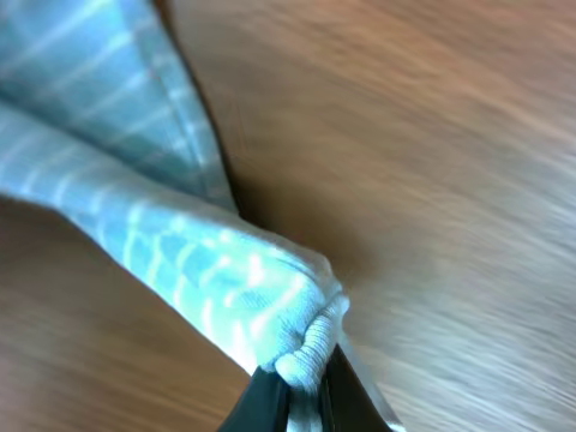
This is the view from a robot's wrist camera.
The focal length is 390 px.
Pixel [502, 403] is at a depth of 141 mm.
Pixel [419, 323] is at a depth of 133 mm.
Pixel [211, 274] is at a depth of 116 mm.
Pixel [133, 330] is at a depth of 156 mm.
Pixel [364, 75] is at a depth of 105 mm.
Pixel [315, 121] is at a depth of 112 mm.
